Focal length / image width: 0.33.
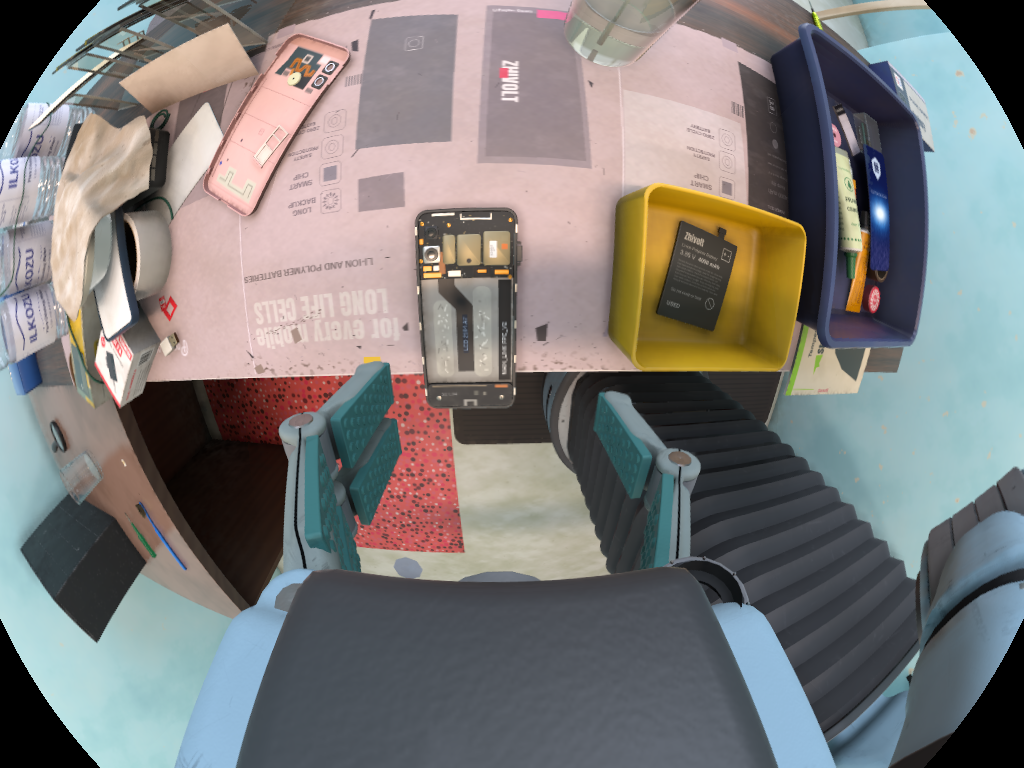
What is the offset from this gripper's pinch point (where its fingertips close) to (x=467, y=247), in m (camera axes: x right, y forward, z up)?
(-0.025, 0.091, 0.111)

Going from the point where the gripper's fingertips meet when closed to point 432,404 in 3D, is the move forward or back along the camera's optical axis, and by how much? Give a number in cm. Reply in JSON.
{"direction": "forward", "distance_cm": 13.7}

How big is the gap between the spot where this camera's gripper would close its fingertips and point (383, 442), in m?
0.045

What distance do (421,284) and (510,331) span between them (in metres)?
0.075

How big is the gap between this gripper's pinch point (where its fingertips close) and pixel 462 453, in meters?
1.110

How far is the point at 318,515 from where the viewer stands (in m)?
0.054

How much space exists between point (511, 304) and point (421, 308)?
0.217 ft

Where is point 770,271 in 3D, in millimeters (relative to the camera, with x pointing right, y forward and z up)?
(219, 218, 95)

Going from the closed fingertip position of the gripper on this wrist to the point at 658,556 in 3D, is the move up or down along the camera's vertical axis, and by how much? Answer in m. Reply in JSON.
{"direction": "down", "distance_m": 0.021}

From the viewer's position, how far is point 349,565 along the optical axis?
0.233 feet

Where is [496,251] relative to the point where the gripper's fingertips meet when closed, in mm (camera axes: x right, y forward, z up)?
(-5, 93, 109)

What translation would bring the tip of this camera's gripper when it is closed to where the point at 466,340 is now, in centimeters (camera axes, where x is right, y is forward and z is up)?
(-2.8, 12.2, 4.9)

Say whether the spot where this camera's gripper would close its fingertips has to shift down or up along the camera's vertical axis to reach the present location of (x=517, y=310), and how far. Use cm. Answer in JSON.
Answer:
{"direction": "up", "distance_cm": 7.1}

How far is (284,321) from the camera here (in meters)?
0.237

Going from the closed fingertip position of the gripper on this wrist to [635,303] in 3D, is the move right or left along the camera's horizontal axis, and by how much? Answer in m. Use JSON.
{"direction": "right", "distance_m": 0.082}

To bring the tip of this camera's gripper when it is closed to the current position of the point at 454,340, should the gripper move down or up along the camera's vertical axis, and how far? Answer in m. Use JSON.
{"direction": "up", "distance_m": 0.049}

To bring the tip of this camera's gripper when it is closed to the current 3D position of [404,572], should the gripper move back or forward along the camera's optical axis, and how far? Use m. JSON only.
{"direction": "back", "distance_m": 0.108}

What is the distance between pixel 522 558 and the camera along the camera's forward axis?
147.2 centimetres

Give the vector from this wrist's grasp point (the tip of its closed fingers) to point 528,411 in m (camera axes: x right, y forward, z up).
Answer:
(0.062, 1.016, -0.077)

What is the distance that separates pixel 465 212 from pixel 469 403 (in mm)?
146
